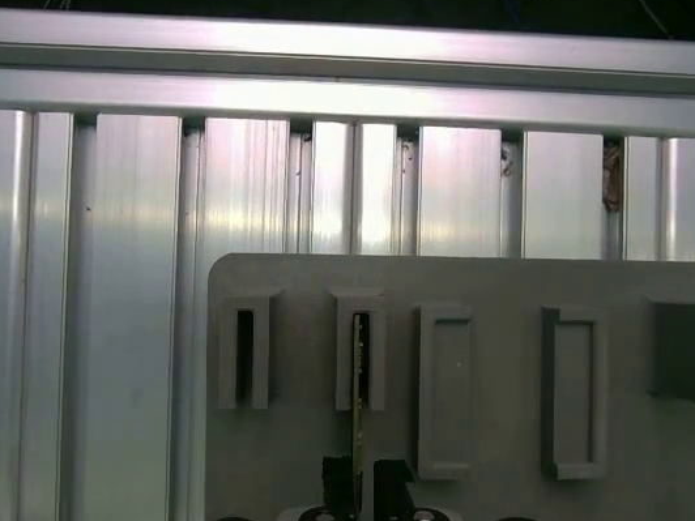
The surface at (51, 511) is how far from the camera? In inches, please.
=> 7.1 in
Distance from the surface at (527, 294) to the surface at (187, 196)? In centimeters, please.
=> 12.9 cm
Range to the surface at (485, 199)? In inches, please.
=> 7.7 in
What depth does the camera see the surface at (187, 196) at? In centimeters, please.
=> 19.1 cm
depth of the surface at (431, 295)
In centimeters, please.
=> 18.5 cm
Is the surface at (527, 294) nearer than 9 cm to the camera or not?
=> no
